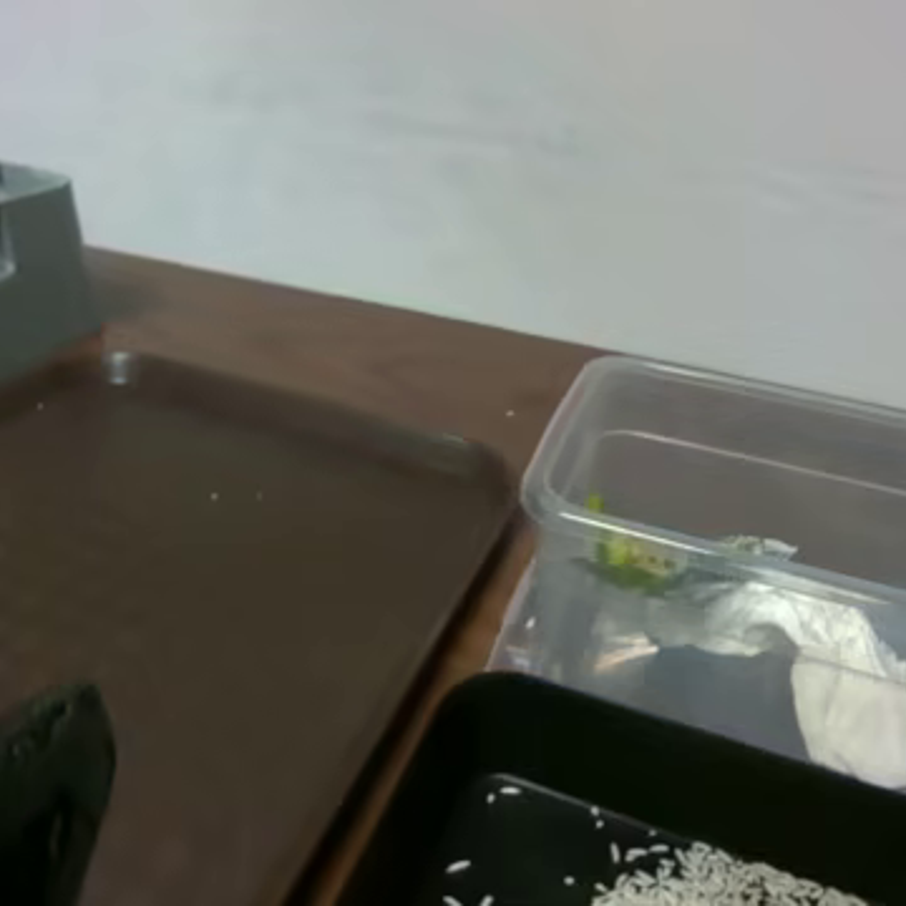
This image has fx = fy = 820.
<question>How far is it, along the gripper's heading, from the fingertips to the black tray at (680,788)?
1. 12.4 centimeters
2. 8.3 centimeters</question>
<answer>1.</answer>
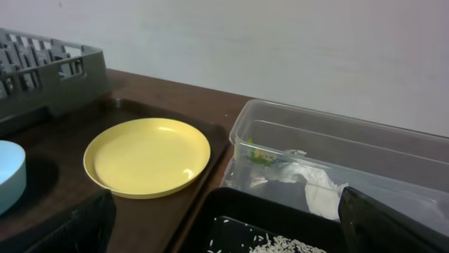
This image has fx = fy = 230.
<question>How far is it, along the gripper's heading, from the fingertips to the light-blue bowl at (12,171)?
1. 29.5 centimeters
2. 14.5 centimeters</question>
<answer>2.</answer>
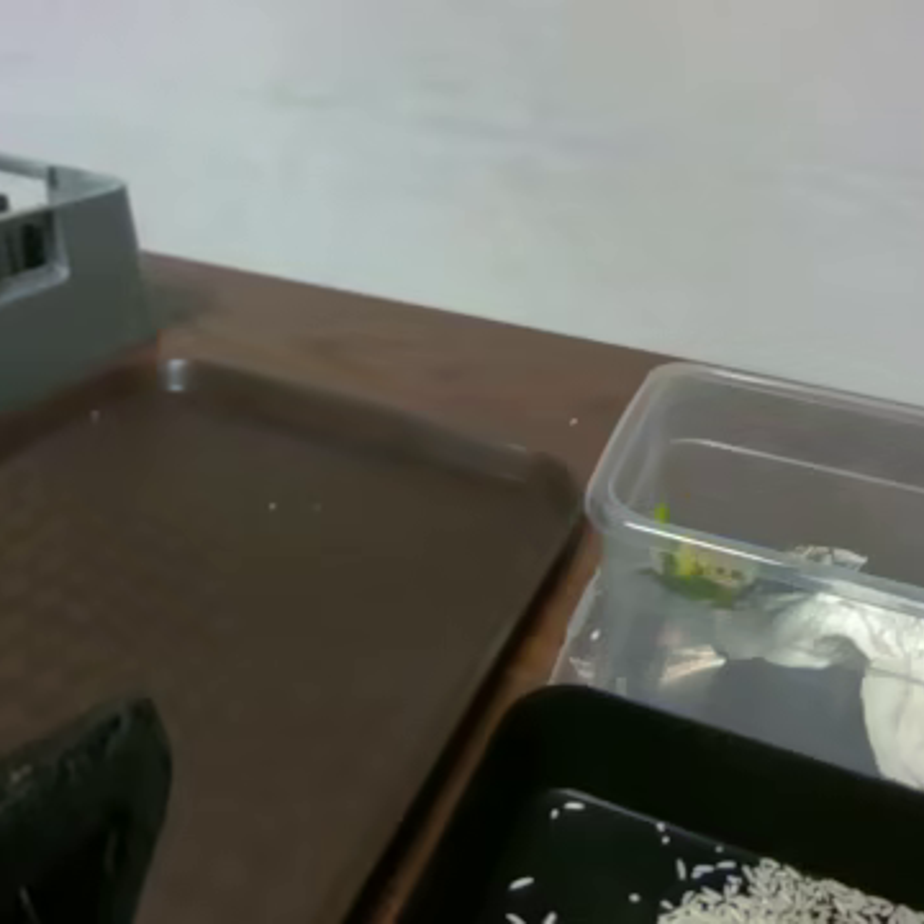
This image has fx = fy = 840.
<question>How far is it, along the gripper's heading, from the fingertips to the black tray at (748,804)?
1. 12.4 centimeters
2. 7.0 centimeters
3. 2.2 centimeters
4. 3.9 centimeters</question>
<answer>1.</answer>
